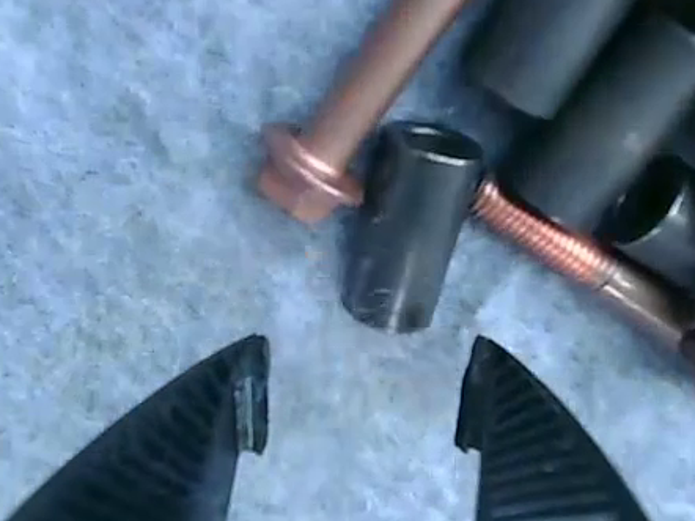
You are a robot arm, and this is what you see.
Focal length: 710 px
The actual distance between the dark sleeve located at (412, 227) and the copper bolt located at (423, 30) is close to 0.032m.
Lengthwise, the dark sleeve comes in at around 0.037m.
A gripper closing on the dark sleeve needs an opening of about 0.018m.
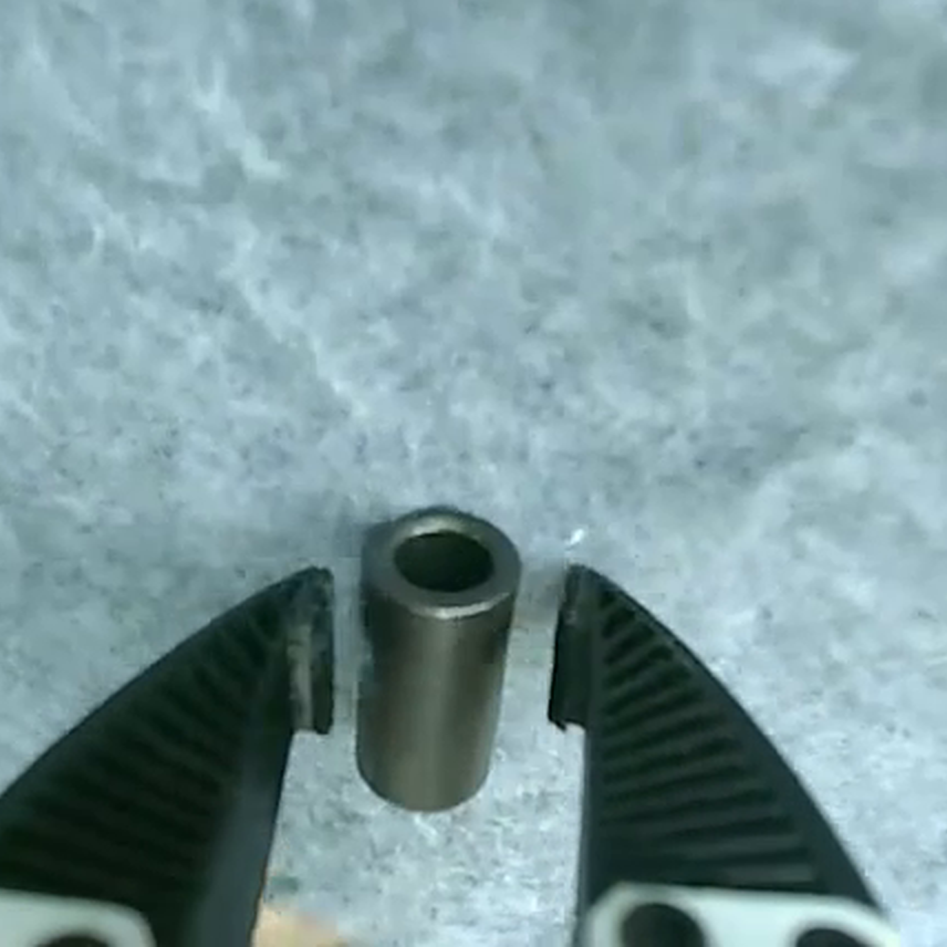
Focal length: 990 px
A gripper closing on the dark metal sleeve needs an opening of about 0.016m.
